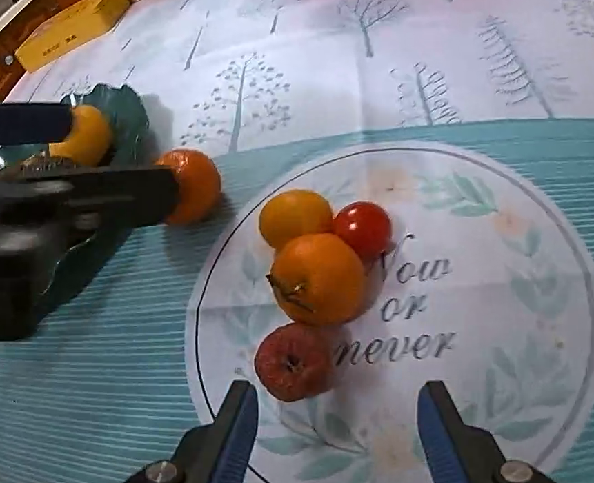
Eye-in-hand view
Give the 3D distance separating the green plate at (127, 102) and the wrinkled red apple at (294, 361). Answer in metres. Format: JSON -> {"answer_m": 0.261}
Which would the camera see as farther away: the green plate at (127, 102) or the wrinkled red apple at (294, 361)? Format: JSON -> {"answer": "green plate"}
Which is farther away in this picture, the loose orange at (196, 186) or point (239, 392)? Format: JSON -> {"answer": "loose orange at (196, 186)"}
